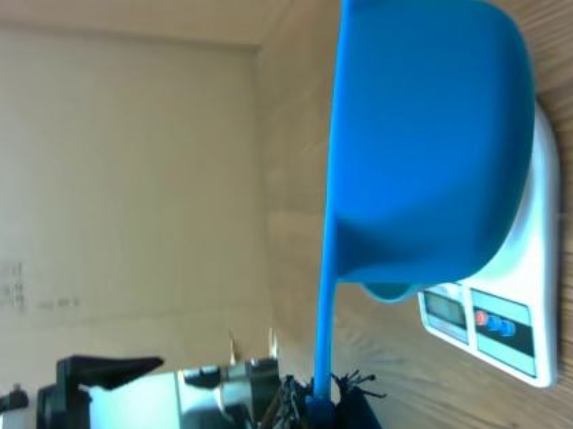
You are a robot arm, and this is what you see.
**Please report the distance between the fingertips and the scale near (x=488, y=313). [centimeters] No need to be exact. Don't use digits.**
Twenty-eight centimetres.

